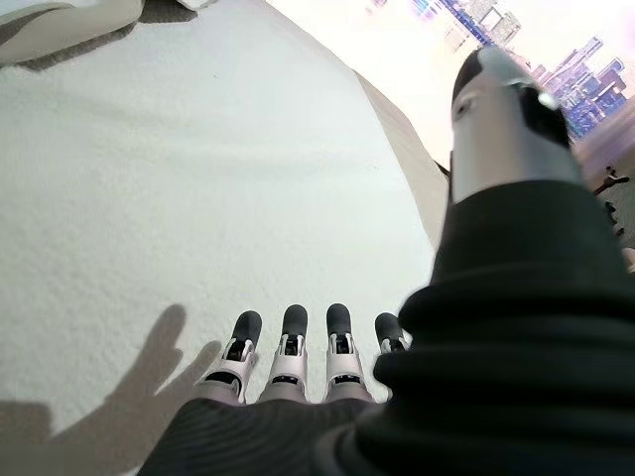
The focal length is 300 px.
From the look of it, the surface at column 145, row 447 is 0.17 meters from the camera.
